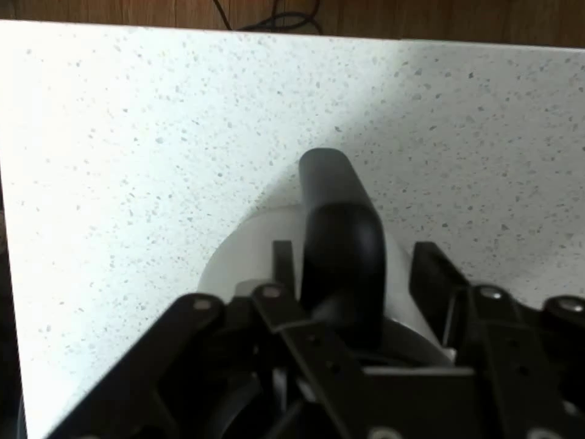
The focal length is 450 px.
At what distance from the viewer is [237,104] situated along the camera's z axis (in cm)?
28.8

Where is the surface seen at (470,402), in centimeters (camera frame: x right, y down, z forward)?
(3.4, 3.6, 8.9)

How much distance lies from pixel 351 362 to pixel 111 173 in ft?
0.83

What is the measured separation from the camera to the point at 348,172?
0.19m

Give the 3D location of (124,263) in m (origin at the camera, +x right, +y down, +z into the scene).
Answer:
(-0.121, 0.032, 0.314)

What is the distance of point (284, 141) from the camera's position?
0.29 meters

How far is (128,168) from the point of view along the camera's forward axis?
0.973 ft

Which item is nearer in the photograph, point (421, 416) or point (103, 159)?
point (421, 416)

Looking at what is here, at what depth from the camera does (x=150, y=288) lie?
31.9cm

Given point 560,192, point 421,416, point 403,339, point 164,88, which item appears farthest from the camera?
point 560,192

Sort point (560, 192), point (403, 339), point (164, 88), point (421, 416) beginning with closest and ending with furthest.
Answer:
point (421, 416), point (403, 339), point (164, 88), point (560, 192)

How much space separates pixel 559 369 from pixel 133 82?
0.882 ft

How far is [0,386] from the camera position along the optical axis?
0.67 meters

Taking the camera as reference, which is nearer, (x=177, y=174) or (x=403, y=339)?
(x=403, y=339)

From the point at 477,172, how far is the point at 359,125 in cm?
8.5

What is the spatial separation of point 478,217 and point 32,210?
0.31 meters

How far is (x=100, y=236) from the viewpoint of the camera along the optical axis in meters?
0.31

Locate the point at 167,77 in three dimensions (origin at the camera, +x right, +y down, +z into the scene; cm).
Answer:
(-8.0, -9.1, 28.3)

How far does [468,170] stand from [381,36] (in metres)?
0.95

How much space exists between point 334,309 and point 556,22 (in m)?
1.29

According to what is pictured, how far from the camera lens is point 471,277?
0.32 metres

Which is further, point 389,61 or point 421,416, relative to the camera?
point 389,61

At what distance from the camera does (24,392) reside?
0.34 meters
